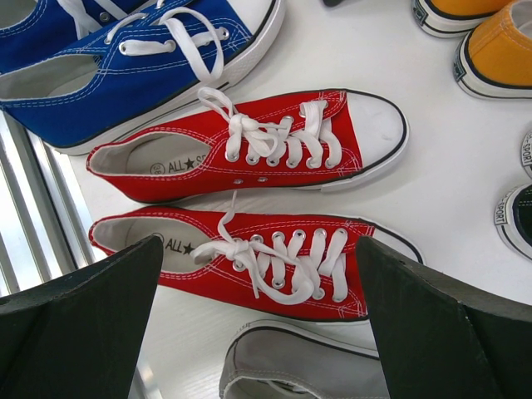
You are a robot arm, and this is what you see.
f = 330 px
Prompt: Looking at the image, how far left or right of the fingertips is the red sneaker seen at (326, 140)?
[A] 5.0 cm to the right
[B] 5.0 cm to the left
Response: A

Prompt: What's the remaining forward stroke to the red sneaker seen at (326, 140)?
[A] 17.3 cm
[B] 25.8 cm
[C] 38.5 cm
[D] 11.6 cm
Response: D

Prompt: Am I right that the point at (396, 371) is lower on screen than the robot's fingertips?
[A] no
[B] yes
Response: B

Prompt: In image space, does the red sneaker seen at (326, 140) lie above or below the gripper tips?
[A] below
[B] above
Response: B

